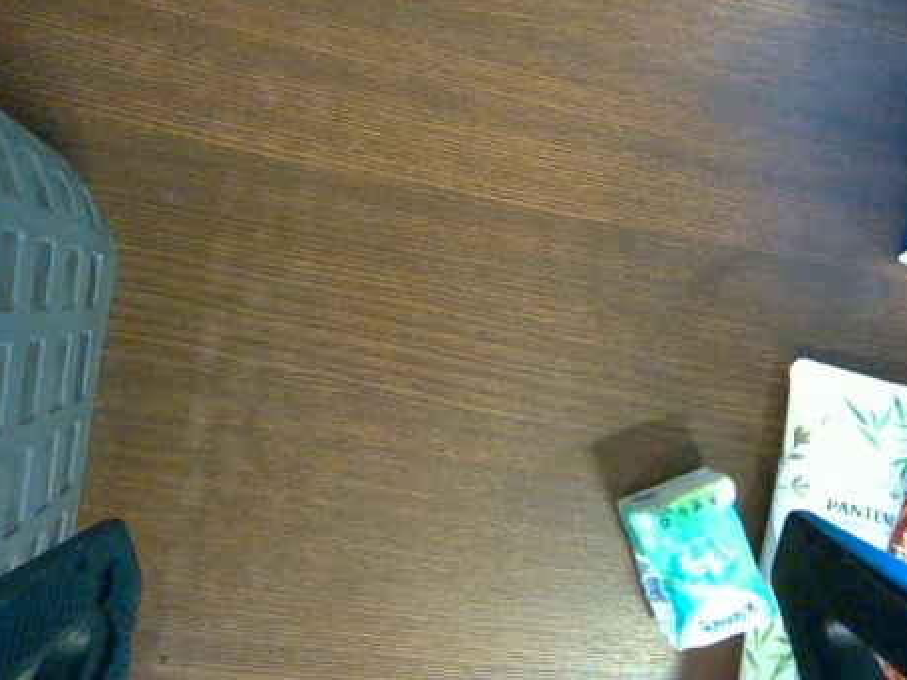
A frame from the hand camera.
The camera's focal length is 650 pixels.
Tell me the sideways offset of the green packet @ (x=709, y=593) relative to the end effector. (Unit: centimeters) -> Right: 11.5cm.
How far in front of the tool tip does the green packet @ (x=709, y=593) sit along the approach axis, ignoring sideways offset, in centimeters? -> 14.2cm.
